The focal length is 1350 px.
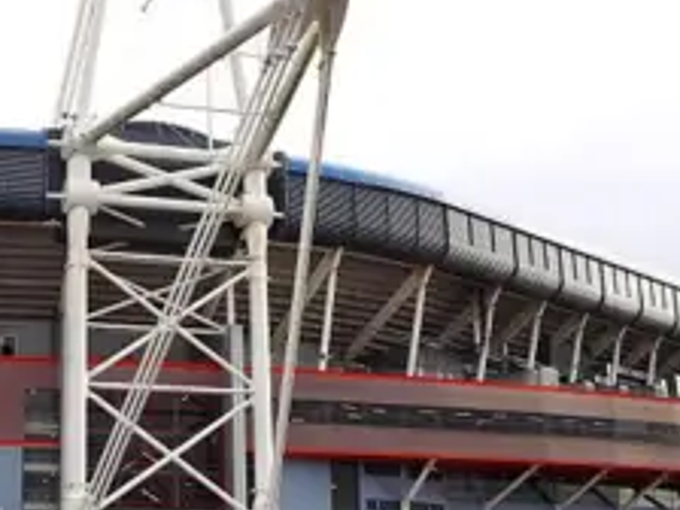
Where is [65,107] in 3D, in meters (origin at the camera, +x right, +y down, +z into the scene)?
(-10.66, -5.72, 51.46)

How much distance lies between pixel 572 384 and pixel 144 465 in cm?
2637

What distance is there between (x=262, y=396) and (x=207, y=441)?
399 inches

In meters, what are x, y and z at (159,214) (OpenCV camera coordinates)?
(-7.54, -1.70, 55.91)

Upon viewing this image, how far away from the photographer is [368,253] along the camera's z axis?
60.4 m

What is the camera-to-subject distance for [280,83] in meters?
45.2

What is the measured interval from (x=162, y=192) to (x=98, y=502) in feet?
49.1

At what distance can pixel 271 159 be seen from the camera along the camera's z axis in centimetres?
5048

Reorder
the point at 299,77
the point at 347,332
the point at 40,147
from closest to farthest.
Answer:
the point at 299,77 < the point at 40,147 < the point at 347,332

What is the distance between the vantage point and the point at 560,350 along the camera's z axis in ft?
251

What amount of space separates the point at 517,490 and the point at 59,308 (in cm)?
2505

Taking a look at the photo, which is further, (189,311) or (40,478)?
(40,478)

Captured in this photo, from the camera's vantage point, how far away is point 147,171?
1947 inches

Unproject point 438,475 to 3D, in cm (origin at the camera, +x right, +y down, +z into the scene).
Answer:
(450, 1035, 6548)

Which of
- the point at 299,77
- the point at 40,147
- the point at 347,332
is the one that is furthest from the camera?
the point at 347,332

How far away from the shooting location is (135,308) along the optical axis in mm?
59167

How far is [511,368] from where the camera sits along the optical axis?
73.3 metres

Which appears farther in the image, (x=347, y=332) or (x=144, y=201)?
(x=347, y=332)

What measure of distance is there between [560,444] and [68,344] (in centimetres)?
2802

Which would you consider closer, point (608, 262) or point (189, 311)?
point (189, 311)

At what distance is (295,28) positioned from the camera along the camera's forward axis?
4271 cm

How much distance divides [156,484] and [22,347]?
8.48m

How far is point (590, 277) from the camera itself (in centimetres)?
7388
